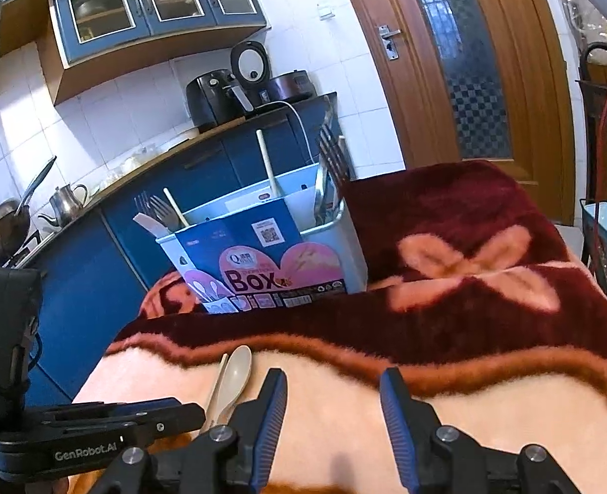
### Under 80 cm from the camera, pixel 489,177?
Yes

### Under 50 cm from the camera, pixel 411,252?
Yes

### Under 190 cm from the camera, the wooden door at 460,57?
Yes

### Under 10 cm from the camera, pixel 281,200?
No

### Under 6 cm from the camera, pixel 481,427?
No

